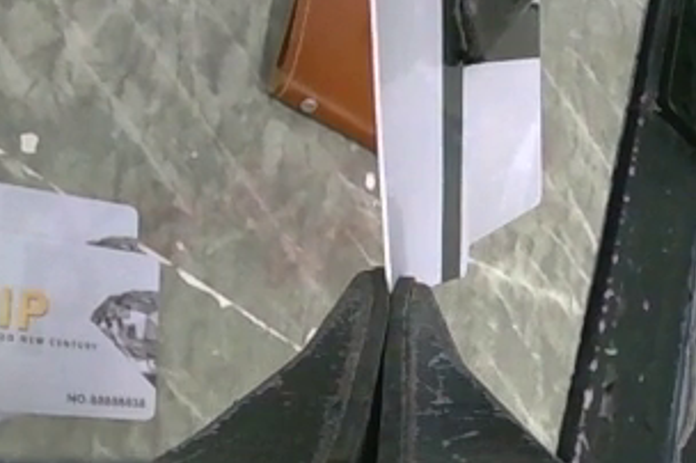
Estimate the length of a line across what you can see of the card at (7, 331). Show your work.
Real size ≈ 5.2 cm
Edge pixels: (2, 412), (14, 236)
Apparent size = √((14 − 2)² + (412 − 236)²) = 176 px
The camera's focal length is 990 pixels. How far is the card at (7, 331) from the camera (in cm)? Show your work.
Depth = focal length × real size / apparent size = 990 × 5.2 / 176 = 29.2 cm
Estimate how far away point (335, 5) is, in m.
0.42
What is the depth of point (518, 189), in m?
0.21
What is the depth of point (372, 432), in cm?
9.0
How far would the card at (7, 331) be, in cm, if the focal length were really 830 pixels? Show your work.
Depth = focal length × real size / apparent size = 830 × 5.2 / 176 = 24.5 cm
